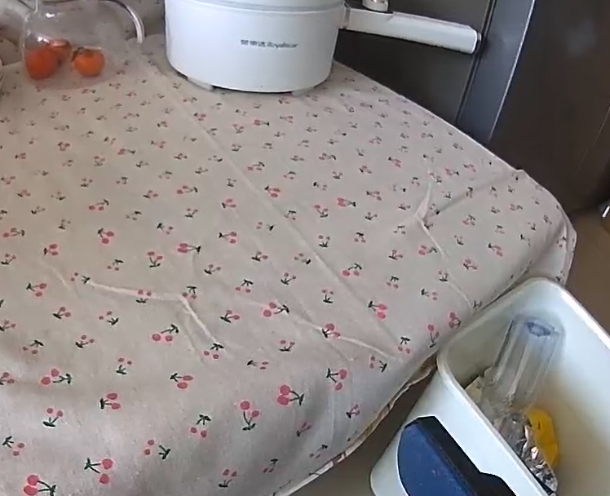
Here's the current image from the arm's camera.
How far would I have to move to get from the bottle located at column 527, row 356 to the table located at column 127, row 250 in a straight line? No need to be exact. It's about 462 mm.
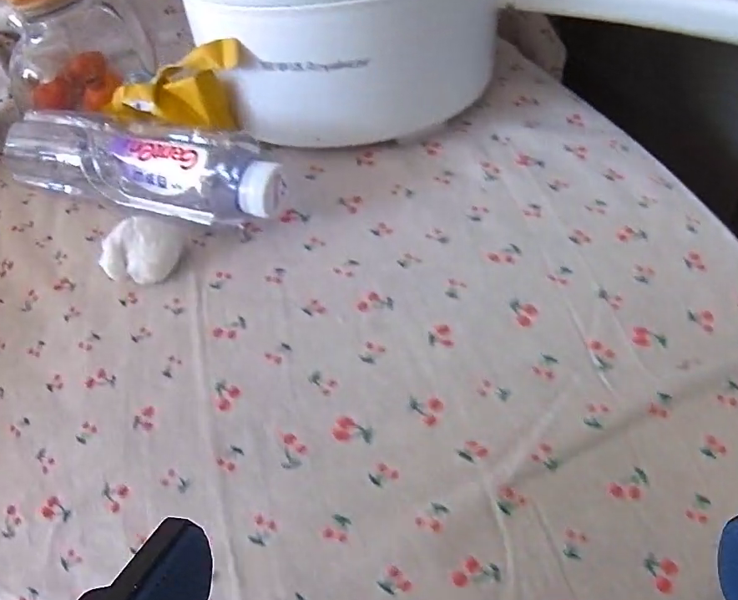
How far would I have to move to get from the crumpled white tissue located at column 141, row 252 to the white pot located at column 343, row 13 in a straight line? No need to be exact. It's about 176 mm.
